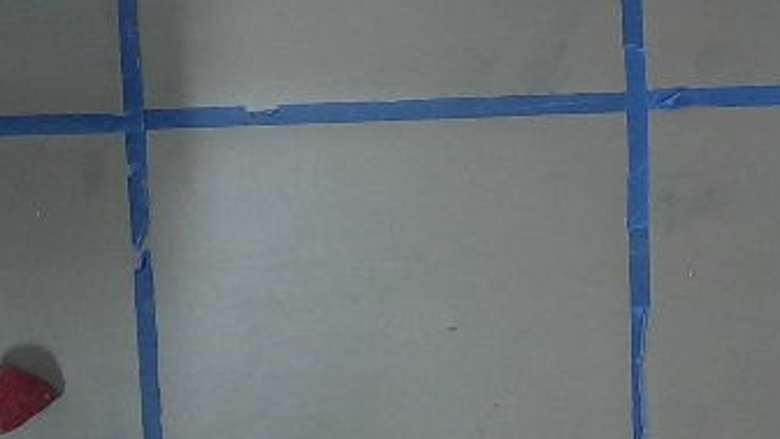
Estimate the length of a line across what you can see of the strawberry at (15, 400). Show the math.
Real size ≈ 2.9 cm
Endpoints: (15, 368), (15, 428)
Apparent size = 428 - 368 = 60 px
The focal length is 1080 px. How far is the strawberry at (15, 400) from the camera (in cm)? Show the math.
Distance = focal length · real size / apparent size = 1080 · 2.9 / 60 = 52.2 cm
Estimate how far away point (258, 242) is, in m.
0.530
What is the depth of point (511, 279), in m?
0.531
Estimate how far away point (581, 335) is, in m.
0.533
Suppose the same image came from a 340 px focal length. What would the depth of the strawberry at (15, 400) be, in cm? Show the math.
Distance = focal length · real size / apparent size = 340 · 2.9 / 60 = 16.4 cm
